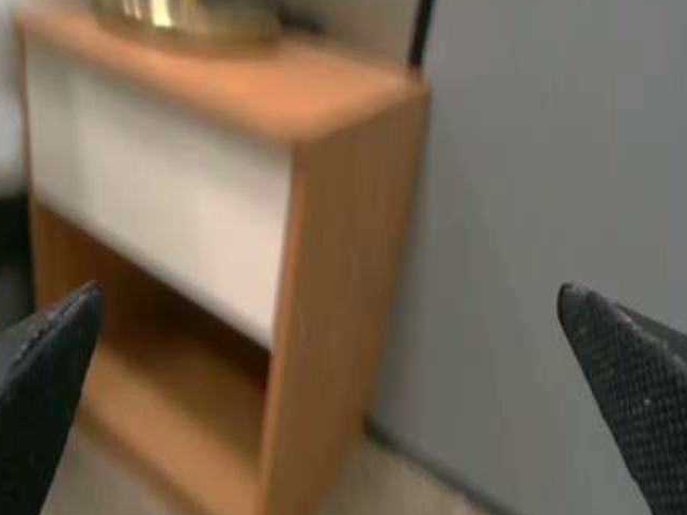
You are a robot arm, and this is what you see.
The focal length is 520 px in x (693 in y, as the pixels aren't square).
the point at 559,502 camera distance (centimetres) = 74
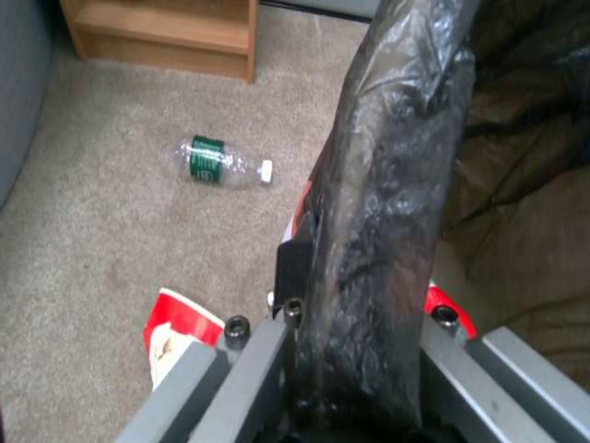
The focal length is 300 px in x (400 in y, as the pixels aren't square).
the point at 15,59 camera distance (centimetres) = 50
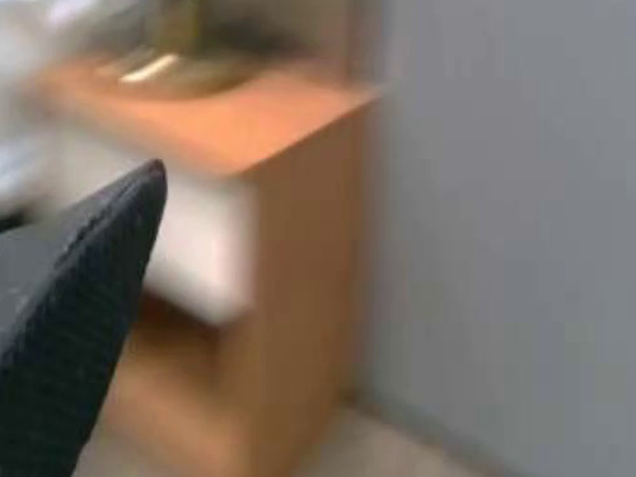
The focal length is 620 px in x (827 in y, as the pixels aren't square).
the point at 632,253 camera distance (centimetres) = 77
